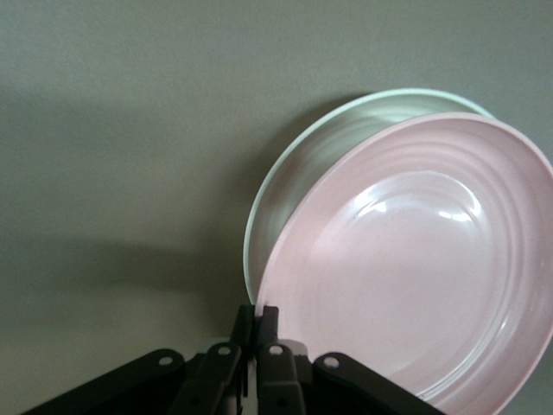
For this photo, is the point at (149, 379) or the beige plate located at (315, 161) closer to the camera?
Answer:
point at (149, 379)
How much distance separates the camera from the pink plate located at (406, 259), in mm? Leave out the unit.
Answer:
196
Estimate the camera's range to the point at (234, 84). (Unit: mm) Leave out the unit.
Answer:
192
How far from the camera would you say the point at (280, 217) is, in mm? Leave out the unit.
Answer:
202
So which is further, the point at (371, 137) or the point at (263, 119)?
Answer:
point at (263, 119)
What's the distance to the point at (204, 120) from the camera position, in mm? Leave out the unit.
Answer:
194
